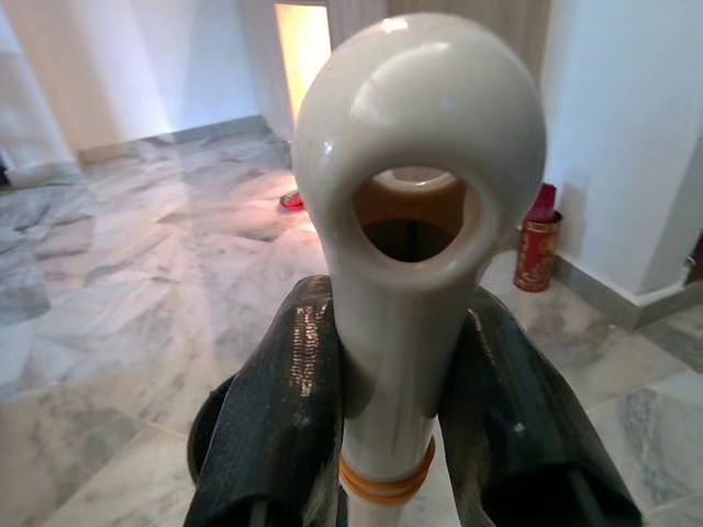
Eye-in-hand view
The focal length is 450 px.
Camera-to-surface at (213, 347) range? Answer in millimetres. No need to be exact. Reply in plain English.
Around 1154 mm.
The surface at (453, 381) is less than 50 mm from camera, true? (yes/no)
no
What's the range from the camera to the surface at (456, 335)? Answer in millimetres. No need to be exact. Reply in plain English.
Approximately 68 mm.
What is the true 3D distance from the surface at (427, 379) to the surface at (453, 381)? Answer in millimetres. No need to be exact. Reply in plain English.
4 mm or so.
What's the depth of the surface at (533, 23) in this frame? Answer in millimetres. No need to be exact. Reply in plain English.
1019 mm from the camera.
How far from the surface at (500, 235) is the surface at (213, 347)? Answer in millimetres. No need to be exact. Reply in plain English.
Somewhere around 1179 mm.
